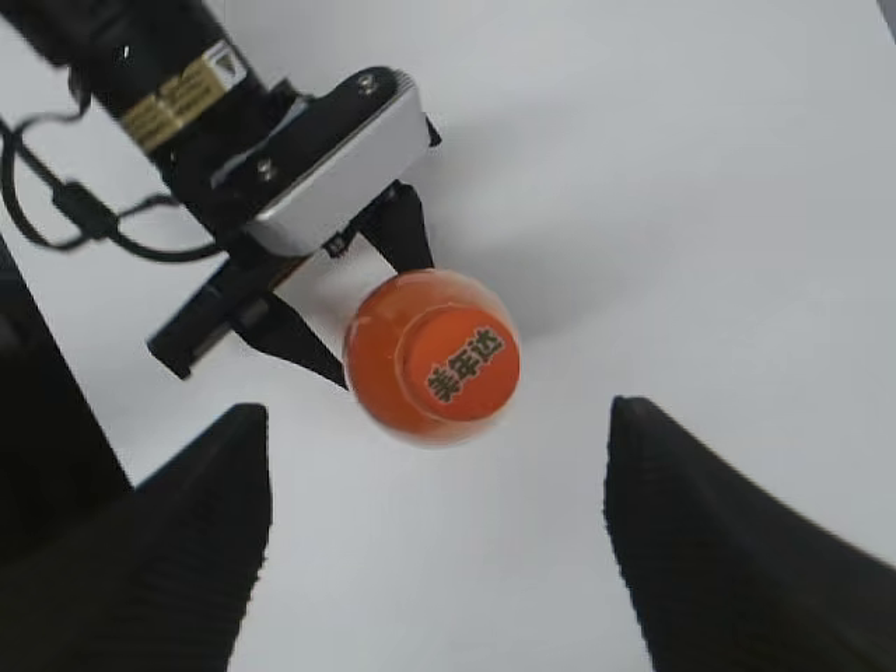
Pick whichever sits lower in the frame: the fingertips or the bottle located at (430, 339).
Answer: The fingertips.
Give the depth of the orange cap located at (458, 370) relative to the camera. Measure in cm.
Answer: 17.1 cm.
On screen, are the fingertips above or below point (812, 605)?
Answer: Above.
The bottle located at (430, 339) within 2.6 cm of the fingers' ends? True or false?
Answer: False.
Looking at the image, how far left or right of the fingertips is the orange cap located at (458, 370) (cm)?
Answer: Right 0.4 cm.
